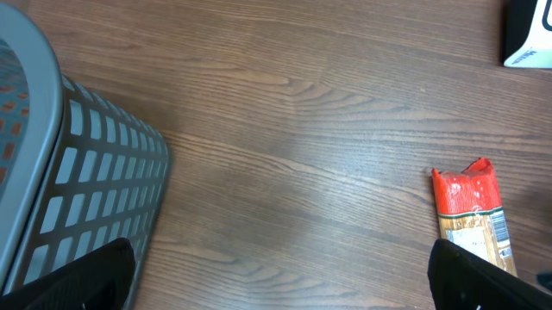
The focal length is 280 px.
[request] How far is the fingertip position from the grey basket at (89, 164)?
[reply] 20.0 cm
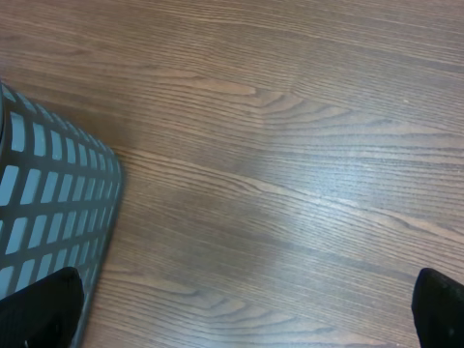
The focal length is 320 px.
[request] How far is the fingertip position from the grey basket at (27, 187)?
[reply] 19.8 cm
